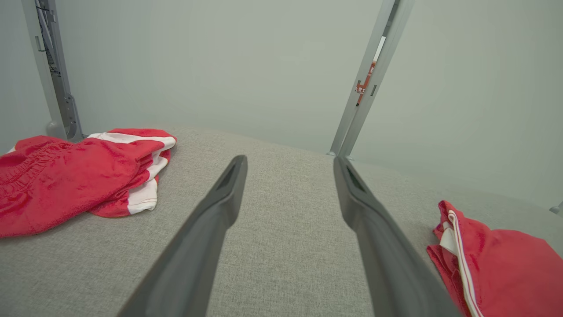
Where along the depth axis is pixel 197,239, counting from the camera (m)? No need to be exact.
0.06 m
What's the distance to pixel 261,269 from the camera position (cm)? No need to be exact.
21 cm
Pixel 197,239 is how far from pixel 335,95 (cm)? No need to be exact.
69 cm
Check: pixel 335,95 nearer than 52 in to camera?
yep
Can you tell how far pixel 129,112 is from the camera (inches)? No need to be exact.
30 in
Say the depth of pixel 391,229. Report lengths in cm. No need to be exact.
7 cm
